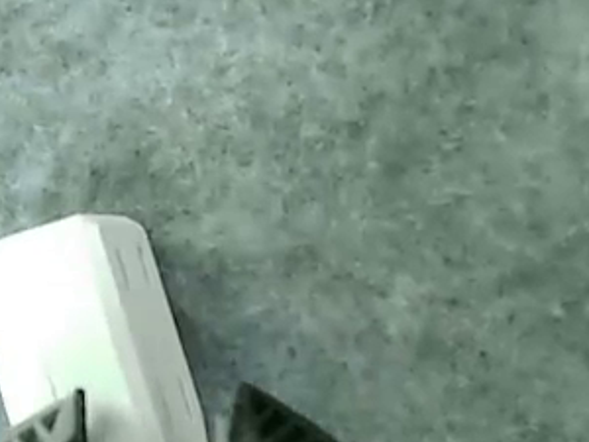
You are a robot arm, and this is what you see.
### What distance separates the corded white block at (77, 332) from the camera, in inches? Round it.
Roughly 5 inches from the viewpoint.

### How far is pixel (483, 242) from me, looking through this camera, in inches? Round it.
Estimated at 6 inches.

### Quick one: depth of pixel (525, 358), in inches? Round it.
Its depth is about 6 inches.

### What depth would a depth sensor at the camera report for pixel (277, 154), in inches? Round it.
About 6 inches from the camera.

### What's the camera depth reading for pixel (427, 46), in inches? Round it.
The camera is 6 inches from pixel (427, 46).

